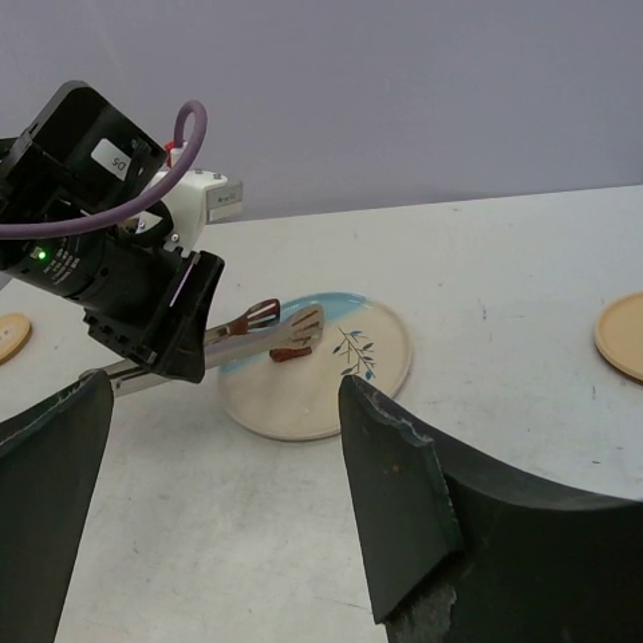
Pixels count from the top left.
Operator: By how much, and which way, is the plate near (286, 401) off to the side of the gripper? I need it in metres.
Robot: 0.045 m to the right.
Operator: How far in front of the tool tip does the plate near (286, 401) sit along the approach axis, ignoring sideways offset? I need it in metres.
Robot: About 0.196 m.
